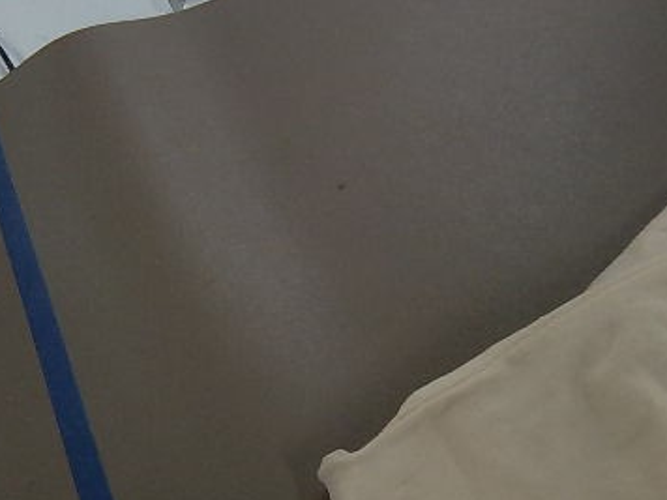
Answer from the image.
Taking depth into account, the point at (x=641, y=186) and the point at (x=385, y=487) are 144 millimeters apart.
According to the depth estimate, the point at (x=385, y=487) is 270 millimeters from the camera.
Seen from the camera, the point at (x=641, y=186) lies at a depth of 318 millimeters.
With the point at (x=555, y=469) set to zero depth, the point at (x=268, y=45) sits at 96 millimeters.
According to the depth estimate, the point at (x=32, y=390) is 299 millimeters from the camera.
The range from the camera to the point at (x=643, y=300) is 282 millimeters.
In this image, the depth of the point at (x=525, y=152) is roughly 329 millimeters.
